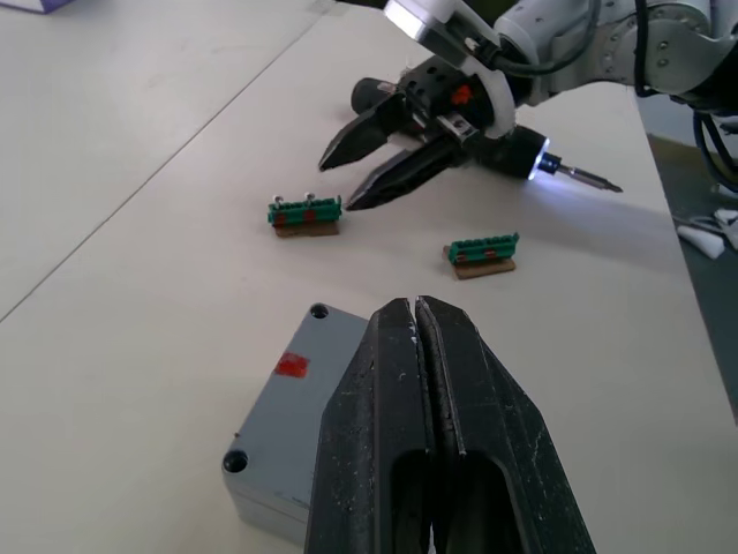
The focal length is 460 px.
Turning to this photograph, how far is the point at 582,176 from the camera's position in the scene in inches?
14.74

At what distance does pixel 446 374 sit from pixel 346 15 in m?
0.616

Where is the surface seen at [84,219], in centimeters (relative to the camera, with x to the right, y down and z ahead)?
(-18.4, -3.6, 29.0)

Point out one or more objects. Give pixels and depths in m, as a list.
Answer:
- lid [291, 398]: 0.166 m

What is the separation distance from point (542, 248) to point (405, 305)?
0.270 metres

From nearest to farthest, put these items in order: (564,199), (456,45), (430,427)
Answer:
(430,427) < (456,45) < (564,199)

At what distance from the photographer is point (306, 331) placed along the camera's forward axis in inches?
7.30

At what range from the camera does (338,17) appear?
22.37 inches

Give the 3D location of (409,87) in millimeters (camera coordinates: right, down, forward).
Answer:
(25, -120, 286)

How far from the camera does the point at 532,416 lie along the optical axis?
0.064 meters

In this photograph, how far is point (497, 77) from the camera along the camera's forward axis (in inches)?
10.36

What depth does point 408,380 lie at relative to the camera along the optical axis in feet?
0.219

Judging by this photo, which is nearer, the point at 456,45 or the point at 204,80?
the point at 456,45

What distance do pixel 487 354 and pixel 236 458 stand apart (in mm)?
113

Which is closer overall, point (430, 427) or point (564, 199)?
point (430, 427)

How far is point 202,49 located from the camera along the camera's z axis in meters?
0.462

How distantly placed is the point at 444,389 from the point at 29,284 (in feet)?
0.905

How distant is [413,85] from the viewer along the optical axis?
285mm
